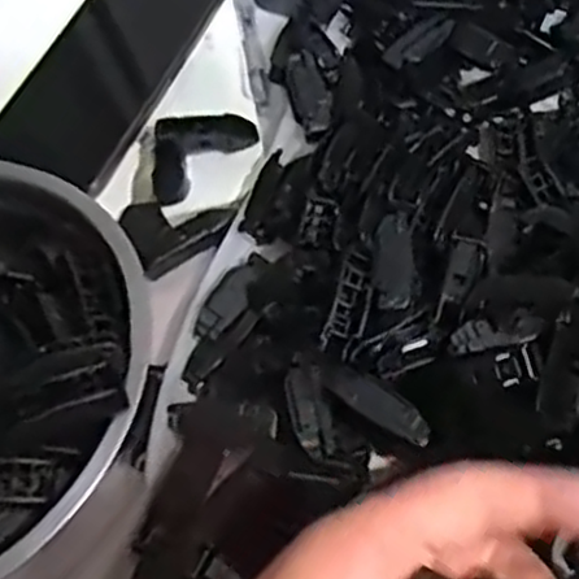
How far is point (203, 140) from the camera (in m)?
0.461
